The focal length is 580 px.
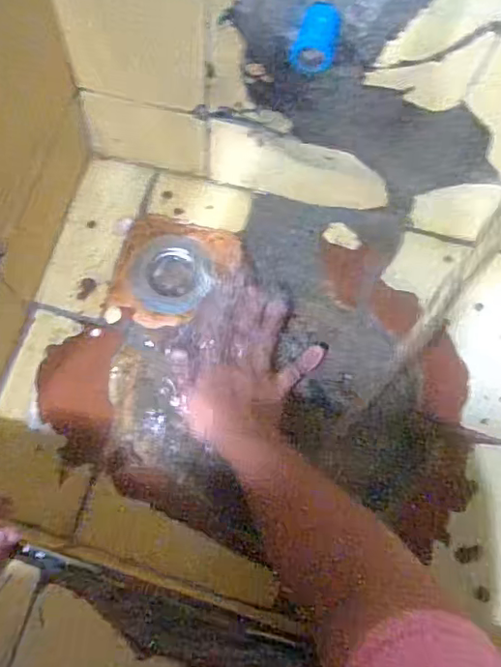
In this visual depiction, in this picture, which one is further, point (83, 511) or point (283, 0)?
point (83, 511)

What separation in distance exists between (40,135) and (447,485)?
0.468 m

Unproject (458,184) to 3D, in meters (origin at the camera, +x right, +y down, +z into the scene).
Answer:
(0.183, -0.134, 0.531)

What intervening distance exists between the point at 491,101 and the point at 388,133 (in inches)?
3.31

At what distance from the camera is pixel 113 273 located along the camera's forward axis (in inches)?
22.95

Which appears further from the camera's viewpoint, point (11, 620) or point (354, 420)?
point (354, 420)

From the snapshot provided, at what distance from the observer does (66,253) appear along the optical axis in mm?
579

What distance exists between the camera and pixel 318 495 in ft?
1.683

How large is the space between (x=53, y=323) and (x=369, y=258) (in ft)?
1.066

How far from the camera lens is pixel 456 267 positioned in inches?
23.43

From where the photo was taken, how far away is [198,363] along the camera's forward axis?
536mm

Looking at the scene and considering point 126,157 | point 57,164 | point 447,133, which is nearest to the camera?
point 447,133

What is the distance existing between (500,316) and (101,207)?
1.365ft

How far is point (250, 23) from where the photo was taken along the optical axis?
0.413 meters

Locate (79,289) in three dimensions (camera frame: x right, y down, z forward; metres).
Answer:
(-0.173, -0.045, 0.569)

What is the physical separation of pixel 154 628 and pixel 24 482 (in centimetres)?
18.3

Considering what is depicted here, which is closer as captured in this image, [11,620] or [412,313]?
[11,620]

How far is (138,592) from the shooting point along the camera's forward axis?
40.6 cm

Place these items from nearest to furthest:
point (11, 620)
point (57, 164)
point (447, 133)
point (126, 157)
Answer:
point (11, 620) → point (447, 133) → point (57, 164) → point (126, 157)

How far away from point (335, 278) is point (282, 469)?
0.665 feet

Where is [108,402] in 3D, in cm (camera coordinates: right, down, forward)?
(-13.5, 6.5, 53.8)

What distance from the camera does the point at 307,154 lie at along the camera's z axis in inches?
21.17

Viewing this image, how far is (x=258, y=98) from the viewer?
0.484m
